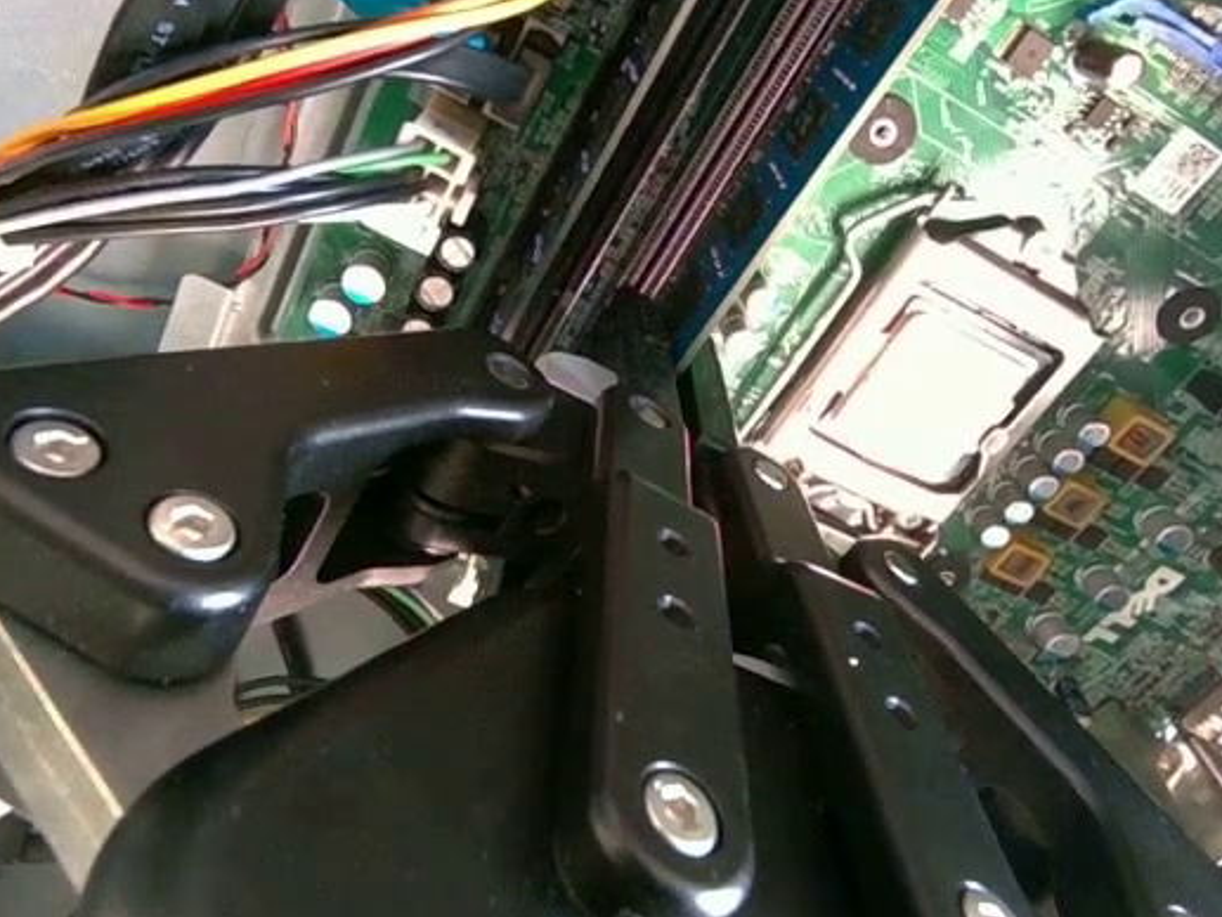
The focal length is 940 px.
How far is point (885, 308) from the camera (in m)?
0.17
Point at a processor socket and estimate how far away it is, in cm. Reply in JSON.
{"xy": [963, 346], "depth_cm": 17.8}
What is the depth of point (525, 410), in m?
0.12
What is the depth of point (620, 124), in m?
0.14
